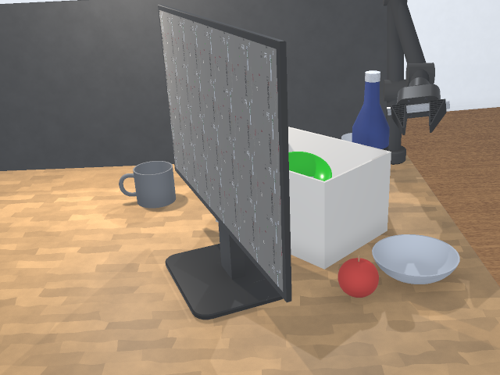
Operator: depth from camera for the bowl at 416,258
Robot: 106.3 centimetres
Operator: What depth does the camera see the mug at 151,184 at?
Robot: 131.3 centimetres
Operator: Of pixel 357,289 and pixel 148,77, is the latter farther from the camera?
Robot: yes
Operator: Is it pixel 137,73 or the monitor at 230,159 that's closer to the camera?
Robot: the monitor at 230,159
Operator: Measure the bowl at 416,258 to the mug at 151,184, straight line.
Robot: 59.7 centimetres
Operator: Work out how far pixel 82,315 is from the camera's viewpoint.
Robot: 95.8 centimetres
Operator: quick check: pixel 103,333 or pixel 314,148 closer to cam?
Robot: pixel 103,333
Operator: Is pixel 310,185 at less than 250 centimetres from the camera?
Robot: yes
